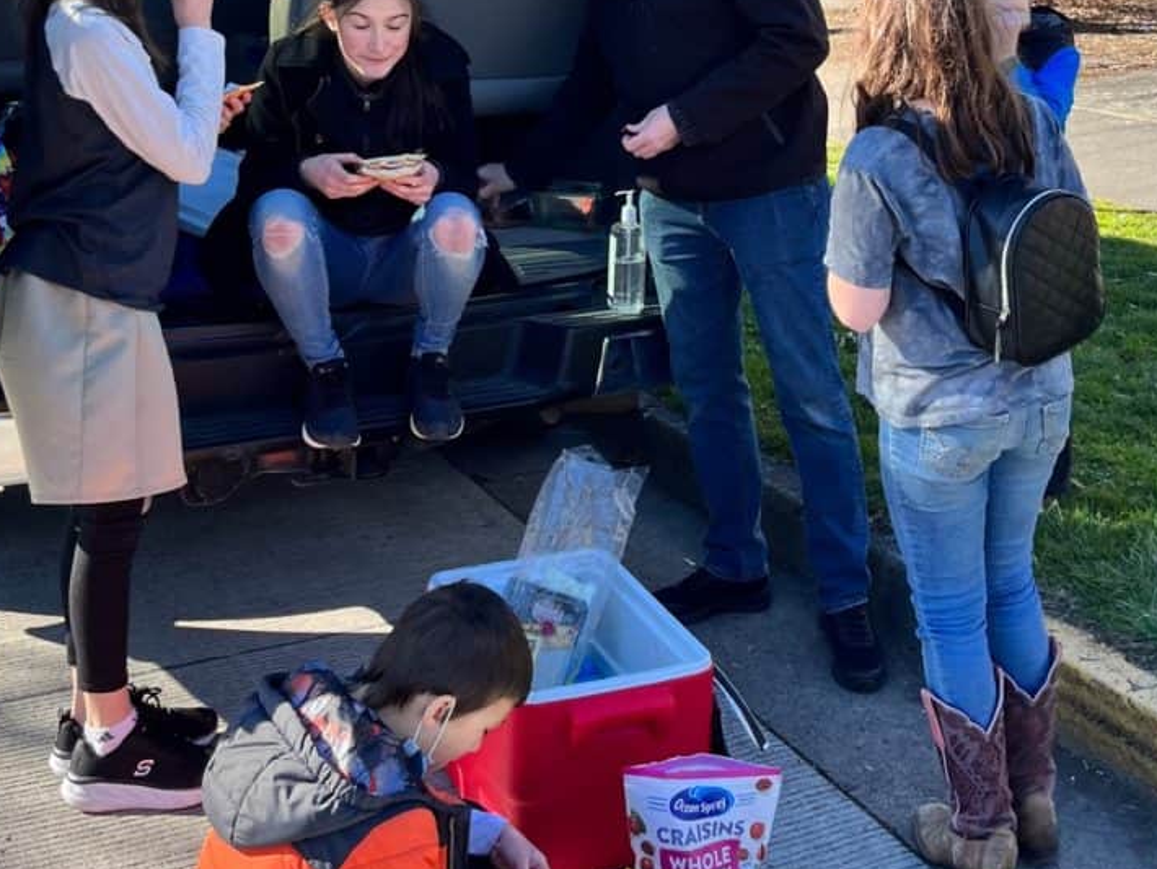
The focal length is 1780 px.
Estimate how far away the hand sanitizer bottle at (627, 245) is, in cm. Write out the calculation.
Opposite edges: (627, 190), (627, 314)
True size ≈ 32.7 cm
Size in pixels = 314 - 190 = 124 px
Depth = focal length · true size / size in pixels = 1780 · 32.7 / 124 = 469.4 cm
